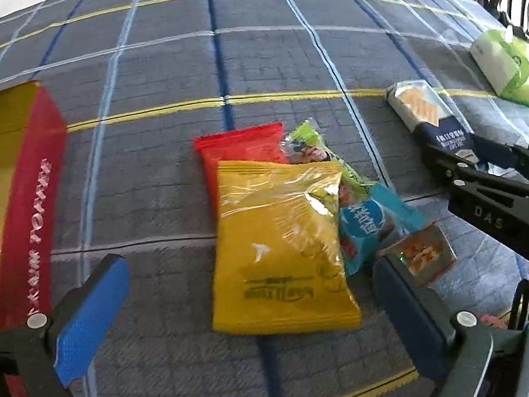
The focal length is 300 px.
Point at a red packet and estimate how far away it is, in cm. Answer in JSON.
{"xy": [238, 146], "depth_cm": 19.4}
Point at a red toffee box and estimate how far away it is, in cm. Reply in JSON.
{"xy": [30, 220], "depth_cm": 13.9}
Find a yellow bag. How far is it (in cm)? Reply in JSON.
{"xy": [281, 249], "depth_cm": 13.8}
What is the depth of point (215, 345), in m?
0.136
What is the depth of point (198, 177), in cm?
19.1
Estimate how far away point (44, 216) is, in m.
0.157
